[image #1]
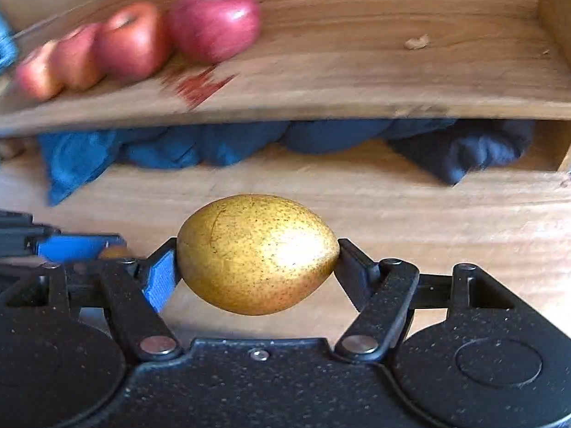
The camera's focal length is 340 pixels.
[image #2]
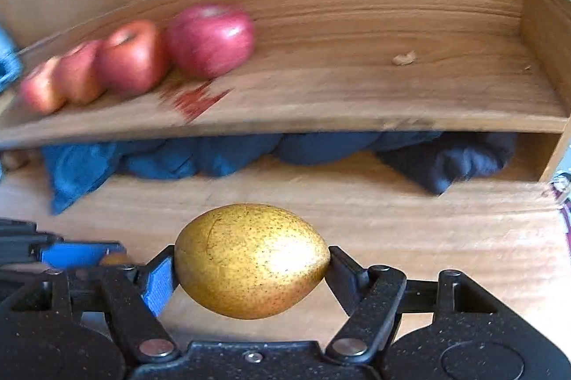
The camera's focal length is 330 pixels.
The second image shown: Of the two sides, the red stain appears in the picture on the left.
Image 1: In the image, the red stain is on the left.
